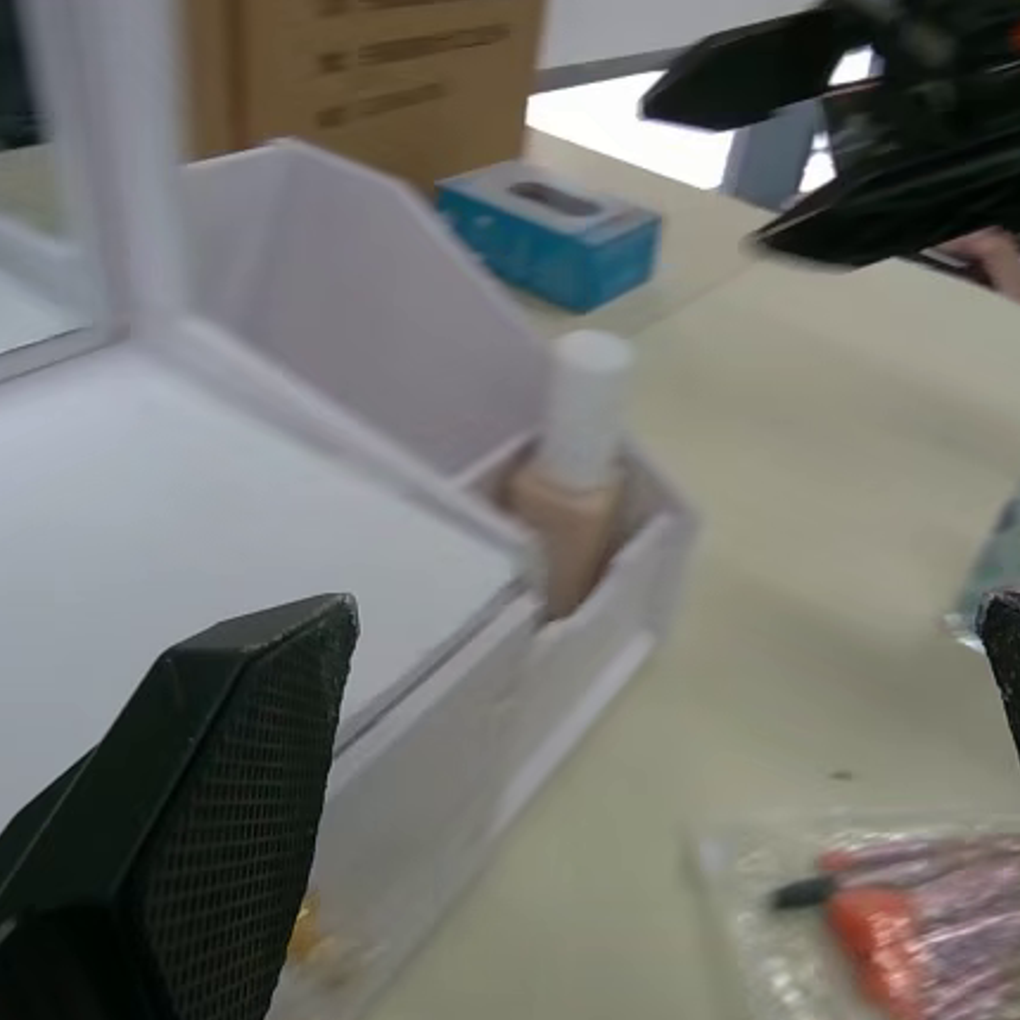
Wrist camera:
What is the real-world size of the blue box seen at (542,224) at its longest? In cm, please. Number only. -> 14.3
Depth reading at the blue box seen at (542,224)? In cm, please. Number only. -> 54.5
